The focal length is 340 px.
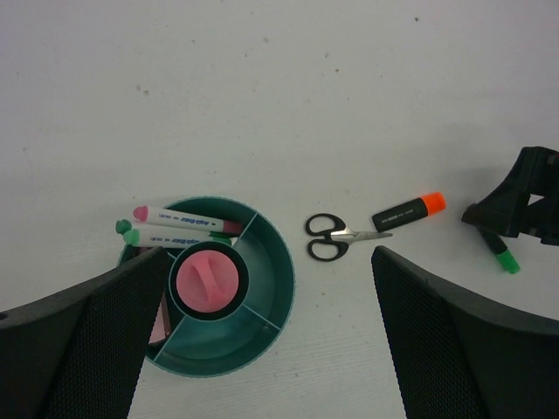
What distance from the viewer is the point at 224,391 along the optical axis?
0.35 metres

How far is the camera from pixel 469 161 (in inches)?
19.77

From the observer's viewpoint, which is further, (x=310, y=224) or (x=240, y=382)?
(x=310, y=224)

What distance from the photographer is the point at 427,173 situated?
1.570ft

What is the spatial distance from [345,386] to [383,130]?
33.3 centimetres

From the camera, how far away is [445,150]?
0.50 metres

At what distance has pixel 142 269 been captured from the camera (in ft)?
0.41

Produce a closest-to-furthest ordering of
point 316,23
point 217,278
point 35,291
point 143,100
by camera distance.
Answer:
point 217,278 → point 35,291 → point 143,100 → point 316,23

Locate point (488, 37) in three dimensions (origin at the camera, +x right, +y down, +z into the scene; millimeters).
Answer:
(352, -302, 581)

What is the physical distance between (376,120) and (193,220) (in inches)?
12.15

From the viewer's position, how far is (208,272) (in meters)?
0.22

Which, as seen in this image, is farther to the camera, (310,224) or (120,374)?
(310,224)

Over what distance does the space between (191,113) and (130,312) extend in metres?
0.35

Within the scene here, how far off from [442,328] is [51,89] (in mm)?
460

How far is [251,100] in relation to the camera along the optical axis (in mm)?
441

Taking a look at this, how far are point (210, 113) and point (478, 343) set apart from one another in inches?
15.87

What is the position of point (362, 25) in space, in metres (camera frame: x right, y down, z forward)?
(0.120, -0.286, 0.518)

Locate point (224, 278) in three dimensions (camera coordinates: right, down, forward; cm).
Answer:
(-4.0, 4.4, 22.7)

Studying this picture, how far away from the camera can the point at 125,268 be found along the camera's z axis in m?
0.12

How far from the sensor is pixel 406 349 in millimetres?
112

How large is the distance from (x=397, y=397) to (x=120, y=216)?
14.71 inches

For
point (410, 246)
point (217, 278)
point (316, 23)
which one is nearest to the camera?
point (217, 278)

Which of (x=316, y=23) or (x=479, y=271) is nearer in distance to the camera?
(x=479, y=271)
